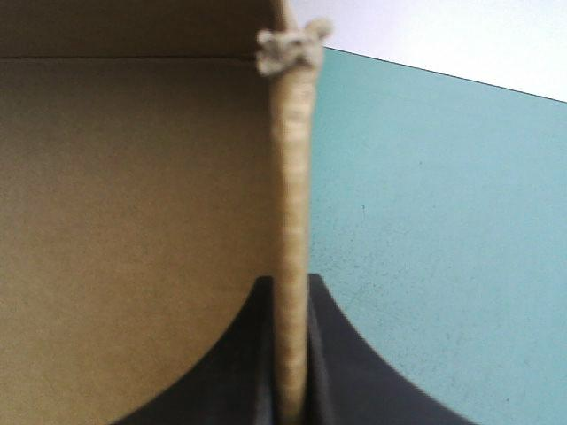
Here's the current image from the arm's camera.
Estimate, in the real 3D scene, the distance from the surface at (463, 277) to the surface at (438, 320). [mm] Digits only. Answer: 53
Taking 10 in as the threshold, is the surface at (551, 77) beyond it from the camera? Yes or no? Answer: Yes.
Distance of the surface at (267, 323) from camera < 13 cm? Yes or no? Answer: Yes.
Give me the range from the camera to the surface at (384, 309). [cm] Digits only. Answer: 43.5
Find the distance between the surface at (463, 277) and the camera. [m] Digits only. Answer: 0.445
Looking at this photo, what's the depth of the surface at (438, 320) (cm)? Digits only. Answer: 42.7
